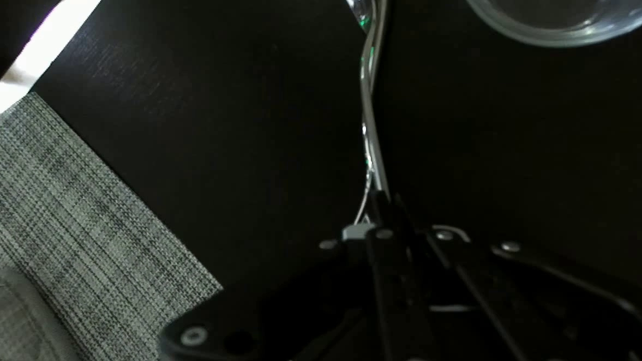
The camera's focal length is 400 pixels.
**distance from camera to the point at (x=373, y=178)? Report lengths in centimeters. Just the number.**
19.6

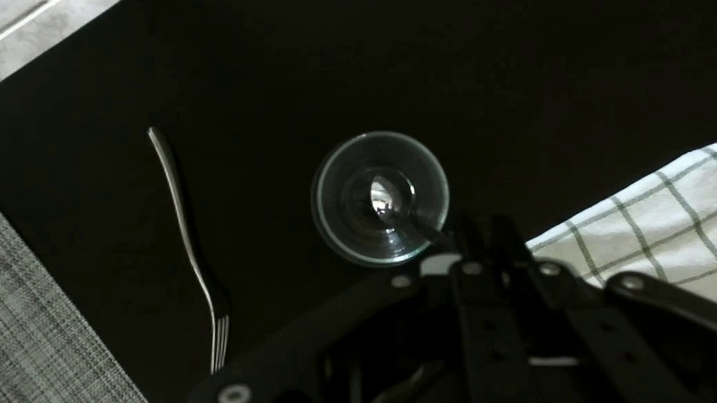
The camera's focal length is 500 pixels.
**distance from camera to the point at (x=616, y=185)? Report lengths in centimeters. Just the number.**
37.0

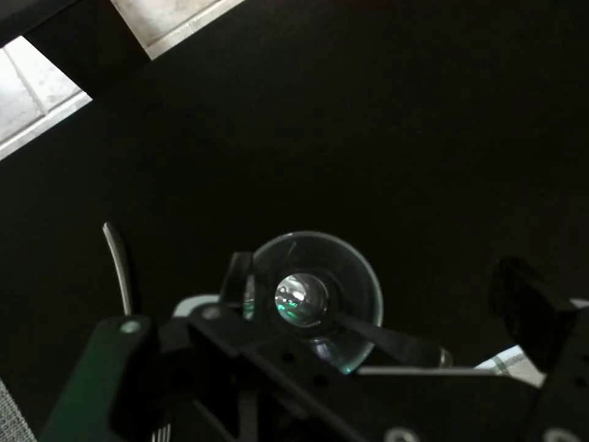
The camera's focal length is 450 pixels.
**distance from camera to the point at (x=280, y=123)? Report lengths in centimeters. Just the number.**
33.6

